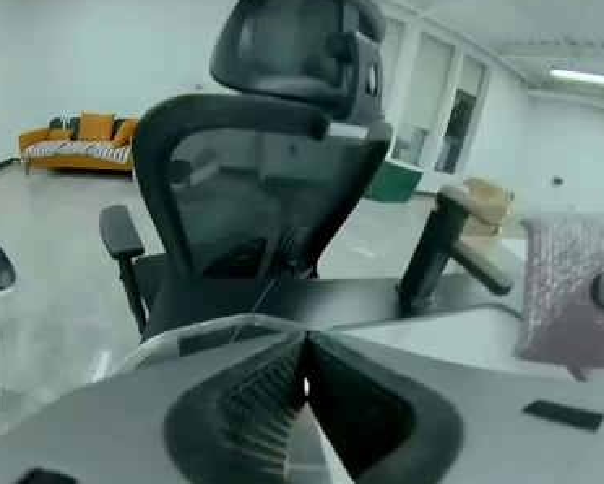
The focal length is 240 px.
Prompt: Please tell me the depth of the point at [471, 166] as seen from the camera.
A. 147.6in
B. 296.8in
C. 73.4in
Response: A

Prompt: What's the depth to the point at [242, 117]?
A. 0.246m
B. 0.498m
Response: A

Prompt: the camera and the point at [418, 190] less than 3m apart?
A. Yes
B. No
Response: B

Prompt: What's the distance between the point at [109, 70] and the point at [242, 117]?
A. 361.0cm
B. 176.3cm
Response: A

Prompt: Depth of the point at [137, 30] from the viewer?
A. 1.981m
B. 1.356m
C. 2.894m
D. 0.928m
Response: A

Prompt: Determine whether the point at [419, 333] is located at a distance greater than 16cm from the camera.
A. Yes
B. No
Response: A

